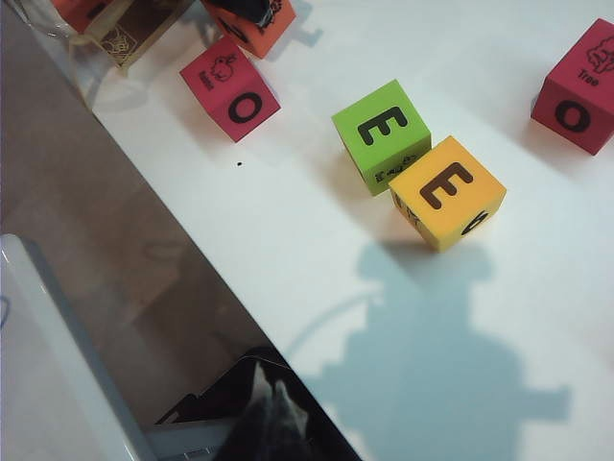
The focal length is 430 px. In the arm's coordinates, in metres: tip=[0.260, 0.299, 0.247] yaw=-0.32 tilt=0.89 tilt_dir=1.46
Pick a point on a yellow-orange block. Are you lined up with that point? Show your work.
Yellow-orange block: at (446, 194)
Going straight down, the gripper lands at: (384, 381)
Gap right in the image ≈ 0.048 m
Gap up in the image ≈ 0.111 m
Image right, in the arm's axes = (cos(yaw), sin(yaw)) = (cos(-0.32), sin(-0.32)) = (0.949, -0.315)
Image up, in the arm's axes = (-sin(yaw), cos(yaw)) = (0.315, 0.949)
Move = gap right × image right + gap up × image up = 0.048 × (0.949, -0.315) + 0.111 × (0.315, 0.949) = (0.081, 0.090) m
New position = tip + move = (0.260, 0.299) + (0.081, 0.090) = (0.341, 0.389) m
Distance to move = √(0.081² + 0.090²) = 0.121 m
Lined up (within 0.02 m)? 0.121 ≥ 0.02, so no
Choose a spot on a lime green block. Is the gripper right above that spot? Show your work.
Lime green block: at (382, 130)
Going straight down, the gripper lands at: (384, 381)
Gap right in the image ≈ 0.009 m
Gap up in the image ≈ 0.159 m
Image right, in the arm's axes = (cos(yaw), sin(yaw)) = (cos(-0.32), sin(-0.32)) = (0.949, -0.315)
Image up, in the arm's axes = (-sin(yaw), cos(yaw)) = (0.315, 0.949)
Move = gap right × image right + gap up × image up = 0.009 × (0.949, -0.315) + 0.159 × (0.315, 0.949) = (0.059, 0.148) m
New position = tip + move = (0.260, 0.299) + (0.059, 0.148) = (0.319, 0.447) m
Distance to move = √(0.059² + 0.148²) = 0.159 m
Lined up (within 0.02 m)? 0.159 ≥ 0.02, so no
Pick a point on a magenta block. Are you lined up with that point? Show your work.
Magenta block: at (223, 79)
Going straight down, the gripper lands at: (384, 381)
Gap right in the image ≈ -0.112 m
Gap up in the image ≈ 0.219 m
Image right, in the arm's axes = (cos(yaw), sin(yaw)) = (cos(-0.32), sin(-0.32)) = (0.949, -0.315)
Image up, in the arm's axes = (-sin(yaw), cos(yaw)) = (0.315, 0.949)
Move = gap right × image right + gap up × image up = -0.112 × (0.949, -0.315) + 0.219 × (0.315, 0.949) = (-0.037, 0.243) m
New position = tip + move = (0.260, 0.299) + (-0.037, 0.243) = (0.223, 0.542) m
Distance to move = √((-0.037)² + 0.243²) = 0.246 m
Lined up (within 0.02 m)? 0.246 ≥ 0.02, so no
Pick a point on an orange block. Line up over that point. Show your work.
Orange block: at (254, 38)
Going straight down, the gripper lands at: (384, 381)
Gap right in the image ≈ -0.097 m
Gap up in the image ≈ 0.272 m
Image right, in the arm's axes = (cos(yaw), sin(yaw)) = (cos(-0.32), sin(-0.32)) = (0.949, -0.315)
Image up, in the arm's axes = (-sin(yaw), cos(yaw)) = (0.315, 0.949)
Move = gap right × image right + gap up × image up = -0.097 × (0.949, -0.315) + 0.272 × (0.315, 0.949) = (-0.006, 0.289) m
New position = tip + move = (0.260, 0.299) + (-0.006, 0.289) = (0.254, 0.588) m
Distance to move = √((-0.006)² + 0.289²) = 0.289 m
Lined up already (within 0.02 m)? 0.289 ≥ 0.02, so no
